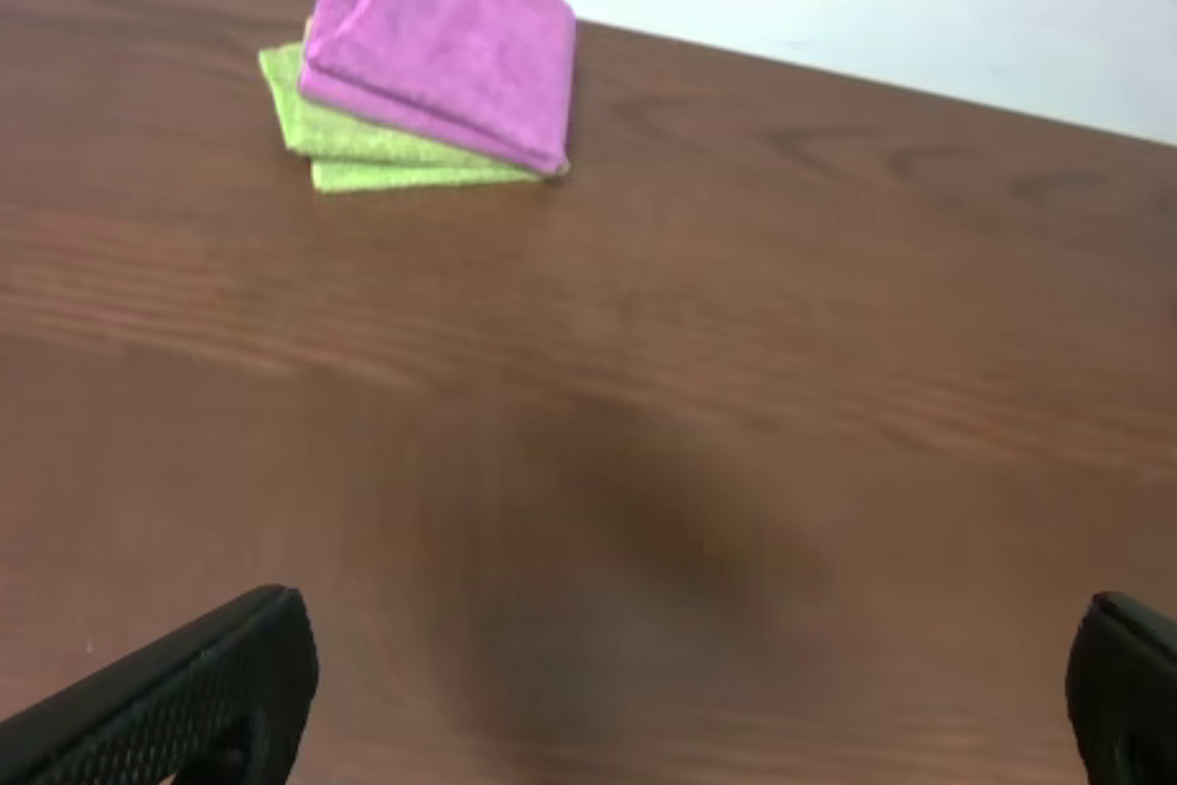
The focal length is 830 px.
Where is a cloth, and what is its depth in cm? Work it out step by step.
Location: (442, 34)
Opposite edges: (318, 5), (569, 82)
Apparent span = sqrt((569 - 318)^2 + (82 - 5)^2) = 263 px
Actual span: about 14.2 cm
Distance from the camera = focal length * actual span / apparent span = 830 * 14.2 / 263 = 44.8 cm
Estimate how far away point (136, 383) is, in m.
0.377
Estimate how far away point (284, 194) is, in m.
0.462
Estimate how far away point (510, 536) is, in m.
0.376
